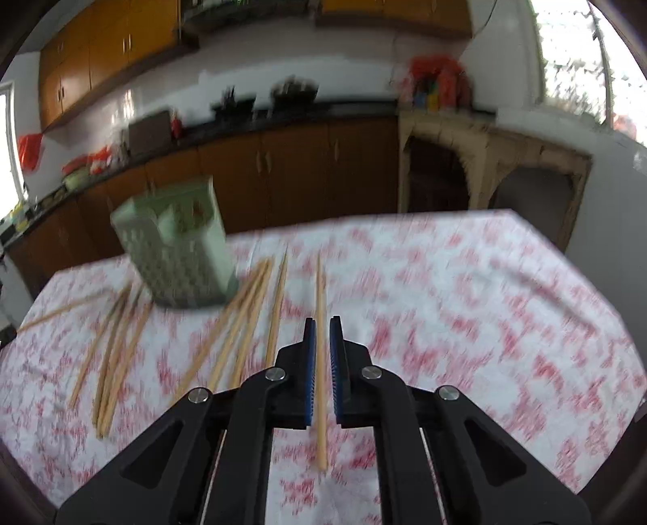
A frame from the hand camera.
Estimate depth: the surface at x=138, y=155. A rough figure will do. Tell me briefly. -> Roughly 133 centimeters.
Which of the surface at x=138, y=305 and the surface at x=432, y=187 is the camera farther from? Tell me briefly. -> the surface at x=432, y=187
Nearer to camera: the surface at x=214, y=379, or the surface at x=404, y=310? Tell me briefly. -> That would be the surface at x=214, y=379.
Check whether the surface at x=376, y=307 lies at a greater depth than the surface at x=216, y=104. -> no
